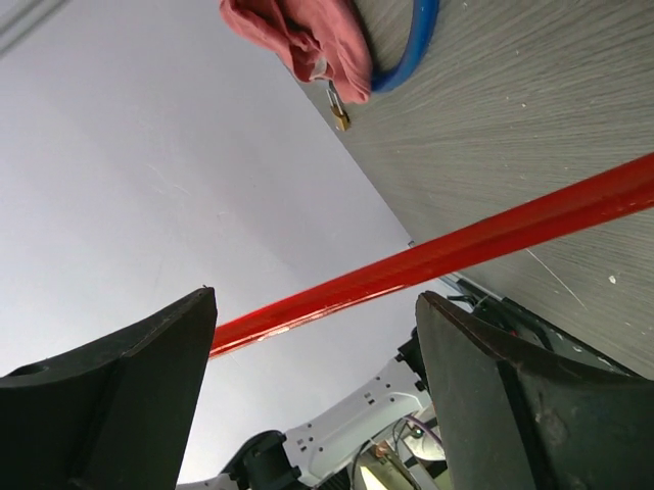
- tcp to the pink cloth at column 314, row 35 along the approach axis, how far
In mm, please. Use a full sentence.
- For the fingertips to be even with the pink cloth at column 314, row 35, the arm must advance 322 millimeters.
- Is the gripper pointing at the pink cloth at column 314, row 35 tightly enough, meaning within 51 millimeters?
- Yes
